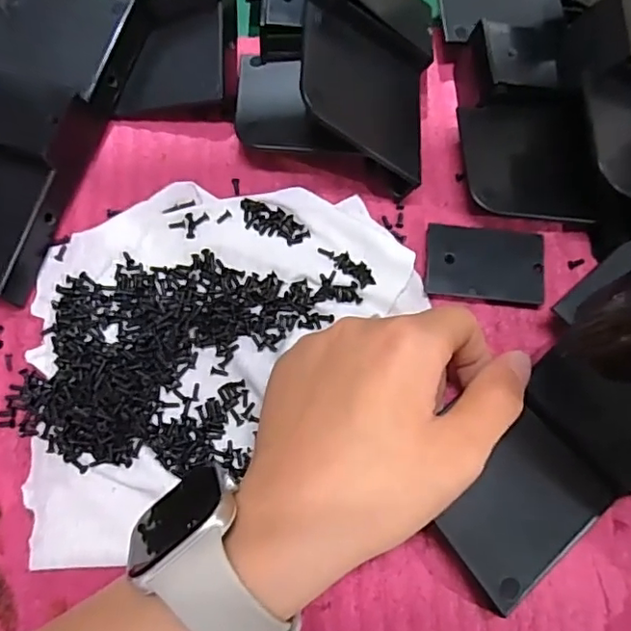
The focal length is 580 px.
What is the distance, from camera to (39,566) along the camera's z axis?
9.13 inches

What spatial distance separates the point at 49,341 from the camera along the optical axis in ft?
0.858

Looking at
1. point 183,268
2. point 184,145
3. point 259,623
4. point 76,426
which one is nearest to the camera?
point 259,623

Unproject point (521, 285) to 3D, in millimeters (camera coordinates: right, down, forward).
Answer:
(95, -14, 267)

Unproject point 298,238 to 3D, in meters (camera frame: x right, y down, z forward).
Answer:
(-0.008, -0.037, 0.281)

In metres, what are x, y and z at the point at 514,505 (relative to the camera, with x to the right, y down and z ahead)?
(0.079, 0.075, 0.229)

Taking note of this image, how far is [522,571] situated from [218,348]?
154 mm

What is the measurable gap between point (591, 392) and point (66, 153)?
0.258m

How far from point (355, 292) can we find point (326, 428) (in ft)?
0.313

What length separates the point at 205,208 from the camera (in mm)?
283

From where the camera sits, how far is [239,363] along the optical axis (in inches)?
10.25

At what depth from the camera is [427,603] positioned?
23.3 centimetres

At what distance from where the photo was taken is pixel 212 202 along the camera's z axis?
0.284 m

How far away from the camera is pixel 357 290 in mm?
270

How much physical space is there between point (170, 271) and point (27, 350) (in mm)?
74

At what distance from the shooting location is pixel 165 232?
11.01 inches

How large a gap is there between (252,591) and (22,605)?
120 mm

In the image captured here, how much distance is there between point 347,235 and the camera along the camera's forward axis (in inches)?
11.03

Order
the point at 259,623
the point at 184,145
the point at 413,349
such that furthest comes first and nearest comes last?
the point at 184,145 > the point at 413,349 > the point at 259,623

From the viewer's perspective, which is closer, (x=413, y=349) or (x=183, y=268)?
(x=413, y=349)

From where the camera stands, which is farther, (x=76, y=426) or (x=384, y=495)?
(x=76, y=426)

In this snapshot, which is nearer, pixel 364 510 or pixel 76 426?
pixel 364 510

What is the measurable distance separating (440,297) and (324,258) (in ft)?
0.191
